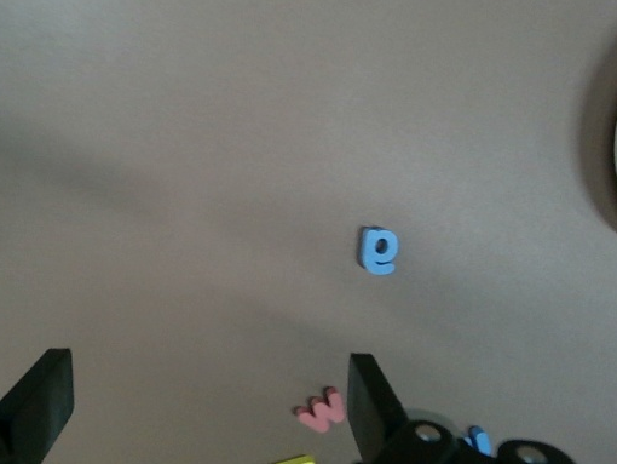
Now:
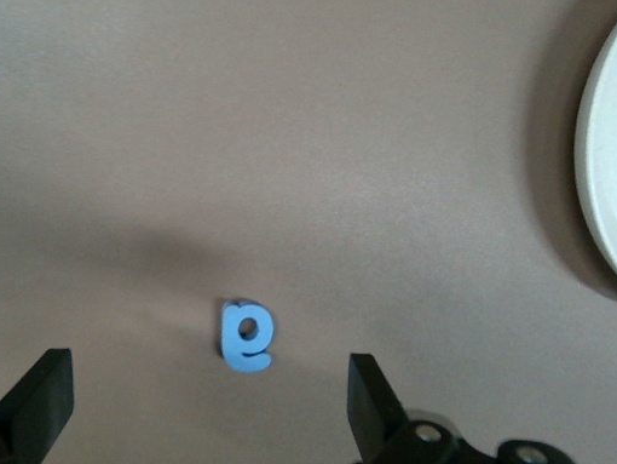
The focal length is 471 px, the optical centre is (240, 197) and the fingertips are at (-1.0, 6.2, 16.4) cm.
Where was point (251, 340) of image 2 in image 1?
[382, 253]
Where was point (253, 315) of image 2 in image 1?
[385, 237]
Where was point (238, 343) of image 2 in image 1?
[374, 255]
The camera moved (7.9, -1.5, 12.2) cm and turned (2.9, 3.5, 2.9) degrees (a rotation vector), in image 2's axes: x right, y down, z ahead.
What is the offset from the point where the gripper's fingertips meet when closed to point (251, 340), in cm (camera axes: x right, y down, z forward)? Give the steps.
Same point in image 1: (382, 253)
Lens distortion: small
Corrected for the turn = (382, 253) rotated by (-2.9, -3.5, -2.9) degrees = (355, 270)
Parallax in x = 355 − 251 = 104 px
Pixels from centre = 355 − 240 = 115 px
Depth = (focal length × move right − pixels from centre × move ahead) ÷ parallax = (471 × 7.9 − 115 × 12.2) ÷ 104 = (3720.9 − 1403) ÷ 104 = 2317.9 ÷ 104 = 22.3 cm
Right of the camera = (x − centre x) × depth ÷ focal length = (251 − 240) × 22.3 ÷ 471 = 0.5 cm
Down from the camera = (y − centre y) × depth ÷ focal length = (340 − 197) × 22.3 ÷ 471 = 6.8 cm
From the fingertips = (right, down, depth) − fingertips = (0.5, 6.8, 22.3) − (-1.0, 6.2, 16.4) = (1.5, 0.6, 5.9) cm
If I closed now, would that point be between the fingertips? no
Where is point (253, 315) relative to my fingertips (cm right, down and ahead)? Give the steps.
Same point in image 1: (385, 237)
Lens distortion: small
Corrected for the turn = (385, 237) rotated by (-2.9, -3.5, -2.9) degrees = (357, 254)
Parallax in x = 357 − 253 = 104 px
Pixels from centre = 357 − 240 = 117 px
Depth = (focal length × move right − pixels from centre × move ahead) ÷ parallax = (471 × 7.9 − 117 × 12.2) ÷ 104 = (3720.9 − 1427.4) ÷ 104 = 2293.5 ÷ 104 = 22.1 cm
Right of the camera = (x − centre x) × depth ÷ focal length = (253 − 240) × 22.1 ÷ 471 = 0.6 cm
Down from the camera = (y − centre y) × depth ÷ focal length = (315 − 197) × 22.1 ÷ 471 = 5.5 cm
From the fingertips = (right, down, depth) − fingertips = (0.6, 5.5, 22.1) − (-1.0, 6.2, 16.4) = (1.6, -0.7, 5.7) cm
If I closed now, would that point be between the fingertips? no
